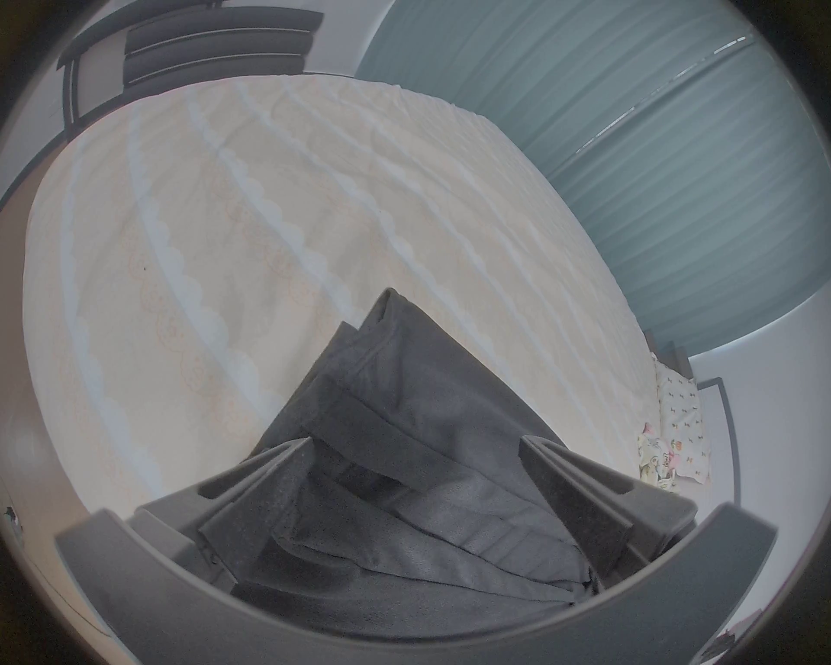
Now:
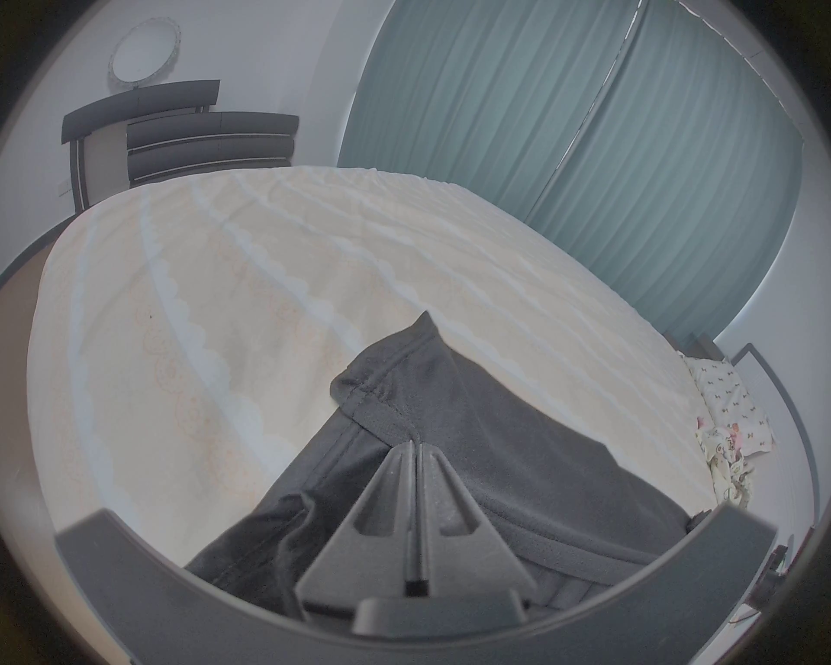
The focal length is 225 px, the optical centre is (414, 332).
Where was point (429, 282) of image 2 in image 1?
[428, 241]
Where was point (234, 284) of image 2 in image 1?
[228, 229]
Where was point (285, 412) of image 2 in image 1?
[279, 369]
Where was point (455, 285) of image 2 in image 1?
[453, 248]
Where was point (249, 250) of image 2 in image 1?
[244, 186]
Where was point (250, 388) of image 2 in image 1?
[247, 346]
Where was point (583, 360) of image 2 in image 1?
[554, 345]
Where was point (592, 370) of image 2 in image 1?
[560, 357]
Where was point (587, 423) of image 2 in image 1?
[537, 405]
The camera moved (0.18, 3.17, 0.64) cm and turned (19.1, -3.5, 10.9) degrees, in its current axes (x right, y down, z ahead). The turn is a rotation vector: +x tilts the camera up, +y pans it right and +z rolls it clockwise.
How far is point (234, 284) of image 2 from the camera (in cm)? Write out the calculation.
Same point in image 1: (228, 229)
Lens distortion: too large to triangulate
Depth: about 13.2 cm
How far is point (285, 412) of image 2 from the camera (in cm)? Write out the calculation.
Same point in image 1: (279, 369)
Lens distortion: too large to triangulate
Depth: about 9.6 cm
